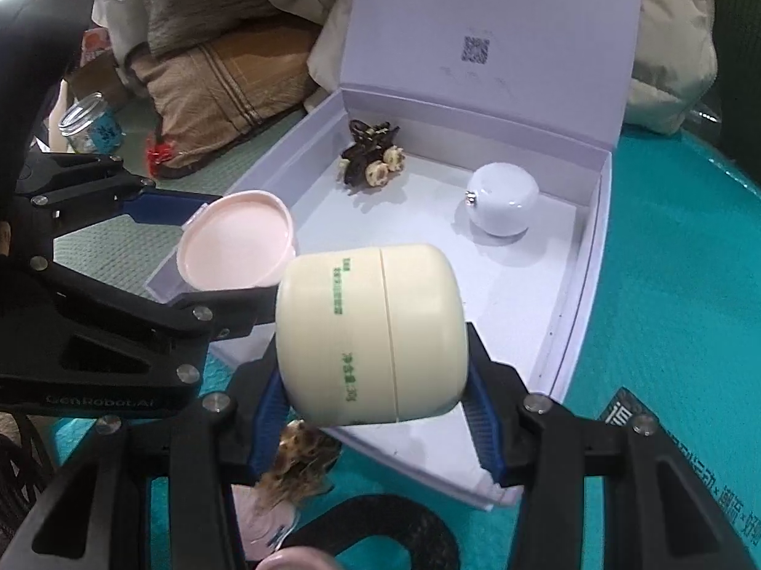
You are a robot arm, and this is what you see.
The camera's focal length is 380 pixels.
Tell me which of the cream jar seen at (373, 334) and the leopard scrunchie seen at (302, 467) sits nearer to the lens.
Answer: the cream jar
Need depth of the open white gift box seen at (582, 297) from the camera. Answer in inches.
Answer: 6.6 in
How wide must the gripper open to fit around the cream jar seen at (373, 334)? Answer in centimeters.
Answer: 4.9 cm
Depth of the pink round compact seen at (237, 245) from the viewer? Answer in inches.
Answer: 6.4 in
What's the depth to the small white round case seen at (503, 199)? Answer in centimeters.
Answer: 22.5 cm
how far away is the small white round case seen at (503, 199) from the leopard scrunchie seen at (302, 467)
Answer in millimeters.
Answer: 189 mm
